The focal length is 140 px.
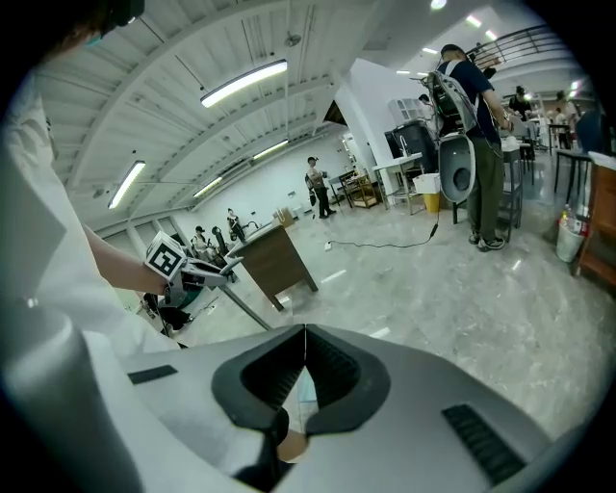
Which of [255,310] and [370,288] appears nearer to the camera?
[370,288]

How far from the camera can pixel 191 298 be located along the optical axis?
8.950ft

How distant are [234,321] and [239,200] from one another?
12.587ft

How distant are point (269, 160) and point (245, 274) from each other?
11.629 ft

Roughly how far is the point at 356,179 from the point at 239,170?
3.488 meters

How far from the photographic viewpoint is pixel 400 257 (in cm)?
124.8

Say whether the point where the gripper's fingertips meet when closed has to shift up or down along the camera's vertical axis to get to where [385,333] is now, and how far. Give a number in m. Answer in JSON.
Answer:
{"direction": "down", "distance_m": 0.430}

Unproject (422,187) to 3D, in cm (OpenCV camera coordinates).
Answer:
(144.0, -85.5, 150.7)

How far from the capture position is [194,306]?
247.0 cm

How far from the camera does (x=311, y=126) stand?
11.614 ft

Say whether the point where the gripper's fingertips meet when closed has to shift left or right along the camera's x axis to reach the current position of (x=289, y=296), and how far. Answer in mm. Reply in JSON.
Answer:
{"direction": "left", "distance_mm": 217}

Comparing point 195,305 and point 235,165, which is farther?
point 235,165

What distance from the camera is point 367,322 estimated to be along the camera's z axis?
893 millimetres

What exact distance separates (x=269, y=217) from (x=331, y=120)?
3.466 meters

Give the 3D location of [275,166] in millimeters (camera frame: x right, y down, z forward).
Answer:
(-1040, -2675, 3998)

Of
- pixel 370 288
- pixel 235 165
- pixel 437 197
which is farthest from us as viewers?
pixel 235 165

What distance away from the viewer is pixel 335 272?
1.547 metres

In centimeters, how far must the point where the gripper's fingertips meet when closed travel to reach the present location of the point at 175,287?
31.6

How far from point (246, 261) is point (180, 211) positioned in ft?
15.038

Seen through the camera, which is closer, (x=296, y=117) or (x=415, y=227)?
(x=415, y=227)

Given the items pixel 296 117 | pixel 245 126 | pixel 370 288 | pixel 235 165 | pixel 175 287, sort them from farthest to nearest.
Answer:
1. pixel 235 165
2. pixel 296 117
3. pixel 245 126
4. pixel 370 288
5. pixel 175 287

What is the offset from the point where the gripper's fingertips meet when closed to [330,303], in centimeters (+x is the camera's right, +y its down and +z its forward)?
(18.2, 37.0, 108.4)

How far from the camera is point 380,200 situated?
280.2 cm

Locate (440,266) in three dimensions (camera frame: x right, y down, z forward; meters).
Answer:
(1.038, 0.099, 0.931)

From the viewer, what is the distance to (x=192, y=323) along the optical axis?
1958 mm

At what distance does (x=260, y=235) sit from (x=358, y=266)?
98.8cm

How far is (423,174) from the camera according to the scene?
1471 mm
